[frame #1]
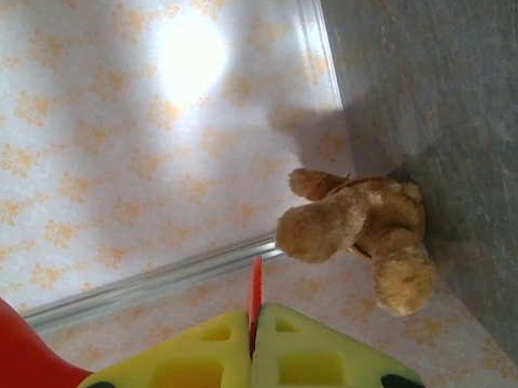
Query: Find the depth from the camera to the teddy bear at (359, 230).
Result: About 455 millimeters.
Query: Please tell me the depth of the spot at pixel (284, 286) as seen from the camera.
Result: About 706 millimeters.
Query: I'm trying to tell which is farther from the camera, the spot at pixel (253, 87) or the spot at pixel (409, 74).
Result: The spot at pixel (253, 87).
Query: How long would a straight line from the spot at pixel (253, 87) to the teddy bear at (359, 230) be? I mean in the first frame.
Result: About 319 millimeters.
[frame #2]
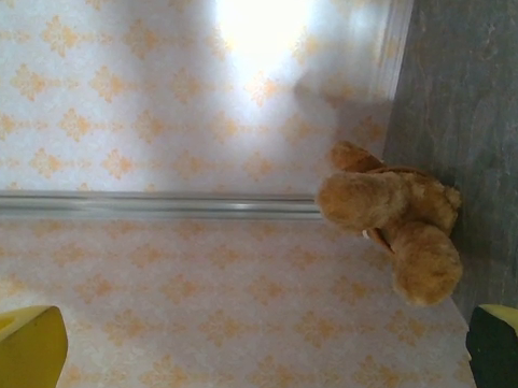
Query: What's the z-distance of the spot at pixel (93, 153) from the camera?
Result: About 721 millimeters.
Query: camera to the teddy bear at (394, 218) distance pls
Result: About 473 millimeters.
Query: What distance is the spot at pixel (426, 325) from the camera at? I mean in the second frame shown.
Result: About 579 millimeters.
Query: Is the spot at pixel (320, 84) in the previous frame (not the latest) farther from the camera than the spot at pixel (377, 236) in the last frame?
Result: Yep.
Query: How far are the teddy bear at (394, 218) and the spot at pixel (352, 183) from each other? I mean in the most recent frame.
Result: About 87 millimeters.
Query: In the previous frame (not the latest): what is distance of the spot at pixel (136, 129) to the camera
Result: About 671 millimeters.
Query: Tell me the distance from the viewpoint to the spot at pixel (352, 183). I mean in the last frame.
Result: About 421 millimeters.
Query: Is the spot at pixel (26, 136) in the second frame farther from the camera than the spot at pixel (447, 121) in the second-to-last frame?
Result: Yep.
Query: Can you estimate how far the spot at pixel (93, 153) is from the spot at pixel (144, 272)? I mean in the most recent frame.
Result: About 233 millimeters.
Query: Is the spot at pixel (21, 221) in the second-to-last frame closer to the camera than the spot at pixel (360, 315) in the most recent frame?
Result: Nope.
